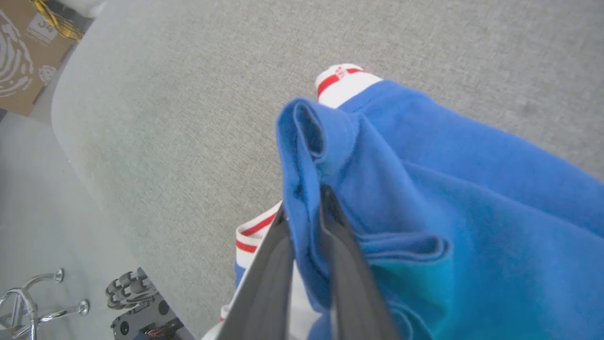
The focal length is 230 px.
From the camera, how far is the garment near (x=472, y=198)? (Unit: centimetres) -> The depth is 9.9 cm.
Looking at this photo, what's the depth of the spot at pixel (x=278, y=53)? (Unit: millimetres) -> 169 mm, roughly.
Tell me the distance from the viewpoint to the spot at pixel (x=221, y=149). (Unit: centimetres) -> Depth: 17.2 cm.
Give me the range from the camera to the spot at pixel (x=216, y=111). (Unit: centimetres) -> I'd estimate 18.0 cm.
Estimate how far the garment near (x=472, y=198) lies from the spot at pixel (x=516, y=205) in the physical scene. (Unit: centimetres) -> The distance is about 1.7 cm.
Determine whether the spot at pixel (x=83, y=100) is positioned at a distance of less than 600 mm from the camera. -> yes
